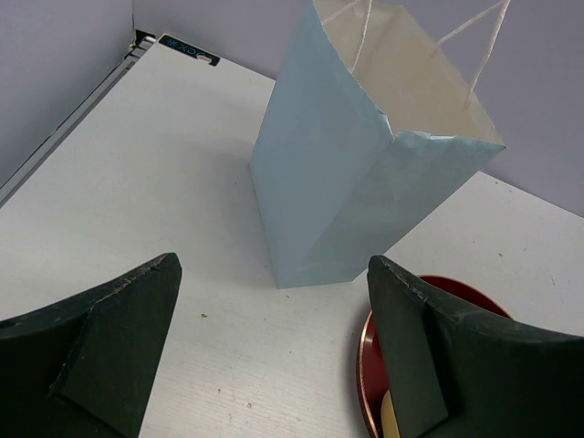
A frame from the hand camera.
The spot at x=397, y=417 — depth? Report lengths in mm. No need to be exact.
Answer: Approximately 112 mm.
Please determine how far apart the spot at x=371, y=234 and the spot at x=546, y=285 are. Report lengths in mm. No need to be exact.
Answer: Just about 462 mm.
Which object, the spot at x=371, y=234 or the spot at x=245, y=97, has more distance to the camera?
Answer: That would be the spot at x=245, y=97.
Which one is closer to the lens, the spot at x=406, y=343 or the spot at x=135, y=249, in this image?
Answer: The spot at x=406, y=343, it seems.
